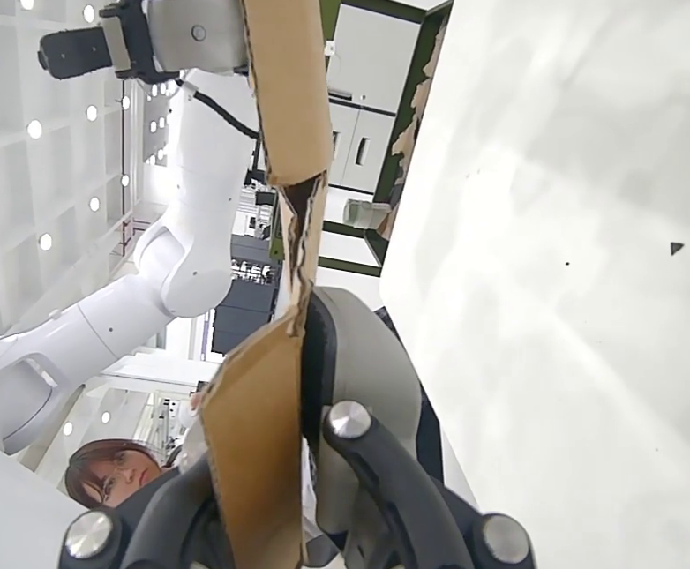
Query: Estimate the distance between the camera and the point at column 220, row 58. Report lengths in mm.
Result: Around 256 millimeters.
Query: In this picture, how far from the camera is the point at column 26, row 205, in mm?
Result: Around 4994 millimeters.
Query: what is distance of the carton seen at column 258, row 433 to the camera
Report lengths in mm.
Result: Around 82 millimeters.
